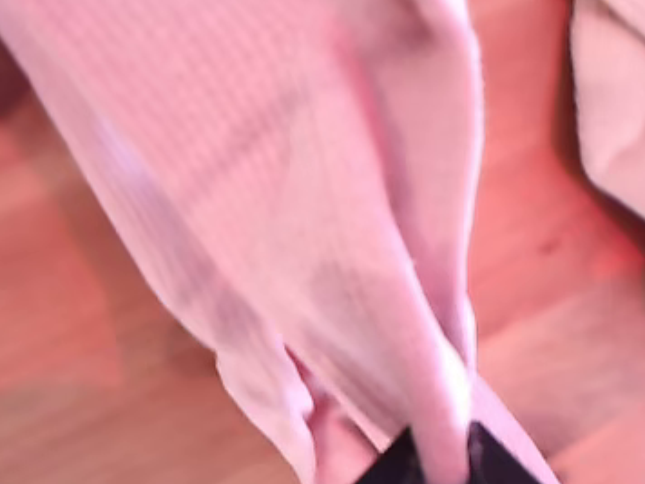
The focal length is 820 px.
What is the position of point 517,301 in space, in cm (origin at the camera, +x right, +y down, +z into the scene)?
(5.8, 1.8, 23.8)

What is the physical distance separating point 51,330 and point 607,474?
16.8 centimetres

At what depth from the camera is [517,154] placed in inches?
9.25

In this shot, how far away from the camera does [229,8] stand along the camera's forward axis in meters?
0.17

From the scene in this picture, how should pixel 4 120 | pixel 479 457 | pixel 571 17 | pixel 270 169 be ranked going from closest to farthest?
pixel 479 457 < pixel 270 169 < pixel 4 120 < pixel 571 17

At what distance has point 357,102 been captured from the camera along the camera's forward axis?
16.9 cm

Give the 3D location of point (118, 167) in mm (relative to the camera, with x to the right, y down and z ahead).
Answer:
(-42, -15, 178)

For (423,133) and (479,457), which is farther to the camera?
(423,133)

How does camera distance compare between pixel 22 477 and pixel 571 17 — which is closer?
pixel 22 477

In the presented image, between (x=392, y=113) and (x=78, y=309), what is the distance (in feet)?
0.30

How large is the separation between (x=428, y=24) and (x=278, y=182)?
0.154ft

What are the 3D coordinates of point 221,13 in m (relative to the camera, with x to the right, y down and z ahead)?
(-0.020, -0.046, 0.173)

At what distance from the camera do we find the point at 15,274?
0.664ft

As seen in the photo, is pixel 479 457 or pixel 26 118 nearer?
pixel 479 457

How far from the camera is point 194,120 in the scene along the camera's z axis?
0.17 m

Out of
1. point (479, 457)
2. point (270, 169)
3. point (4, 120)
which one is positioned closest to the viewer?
point (479, 457)

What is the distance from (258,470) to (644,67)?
156 mm

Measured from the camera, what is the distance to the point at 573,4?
0.776ft

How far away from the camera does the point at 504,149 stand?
234 millimetres

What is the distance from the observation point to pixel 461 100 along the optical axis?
17.2 centimetres

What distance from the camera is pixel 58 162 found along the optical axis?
0.20 metres

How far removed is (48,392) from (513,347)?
126mm

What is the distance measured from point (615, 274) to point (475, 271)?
0.158 ft
